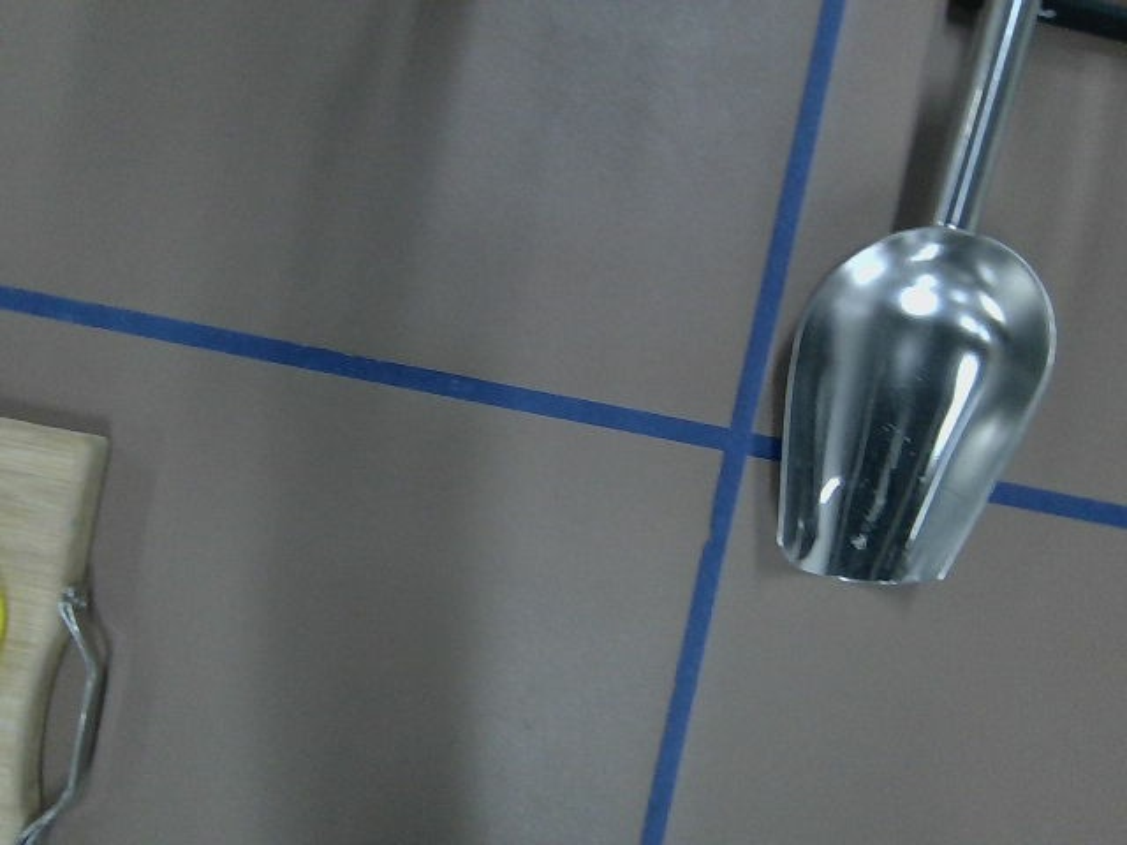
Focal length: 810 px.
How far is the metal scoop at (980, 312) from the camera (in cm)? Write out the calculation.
Actual size ≈ 8.3 cm
Opposite edges: (856, 255), (1054, 346)
Apparent size = √((1054 − 856)² + (346 − 255)²) = 218 px
Depth = focal length × actual size ÷ apparent size = 810 × 8.3 ÷ 218 = 30.8 cm
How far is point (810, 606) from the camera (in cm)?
35.3
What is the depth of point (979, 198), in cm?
30.4
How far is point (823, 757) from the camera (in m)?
0.355
